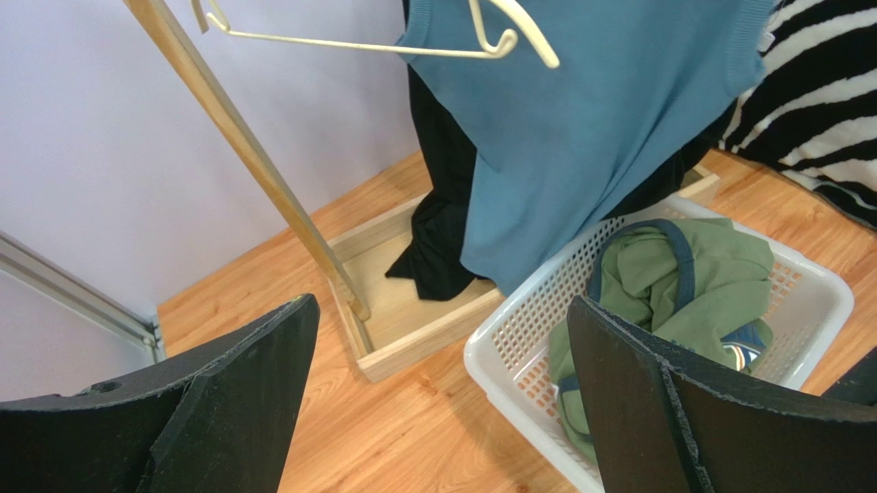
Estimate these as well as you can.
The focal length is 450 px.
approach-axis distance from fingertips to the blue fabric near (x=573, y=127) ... 0.255 meters.
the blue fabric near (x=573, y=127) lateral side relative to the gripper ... Right.
